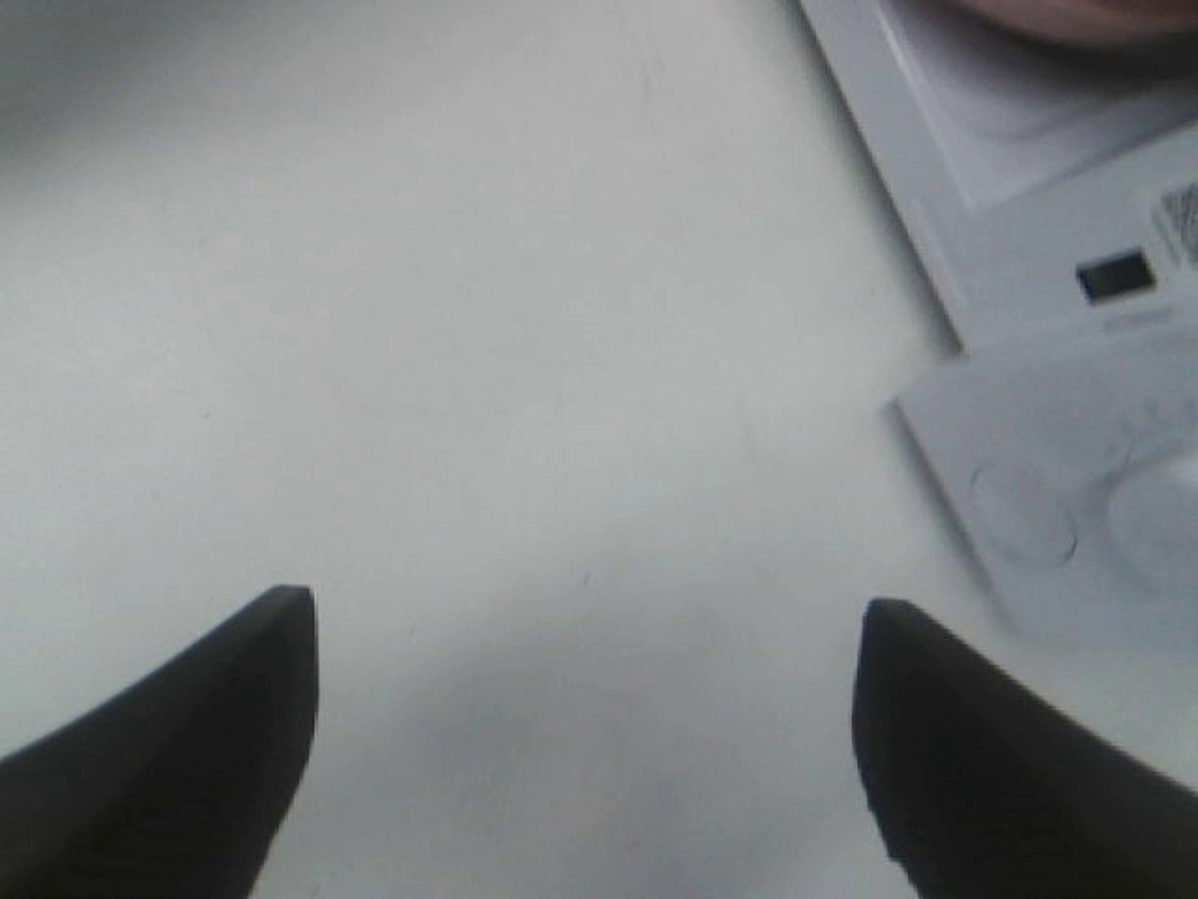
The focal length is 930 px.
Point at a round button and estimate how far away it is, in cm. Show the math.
Pixel: (1034, 532)
Edges: (985, 467), (1059, 566)
Apparent size = √((1059 − 985)² + (566 − 467)²) = 124 px
True size ≈ 3.6 cm
Depth = focal length × true size ÷ apparent size = 930 × 3.6 ÷ 124 = 27.0 cm
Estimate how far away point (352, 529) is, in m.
0.255
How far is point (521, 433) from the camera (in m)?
0.274
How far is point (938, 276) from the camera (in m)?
0.275
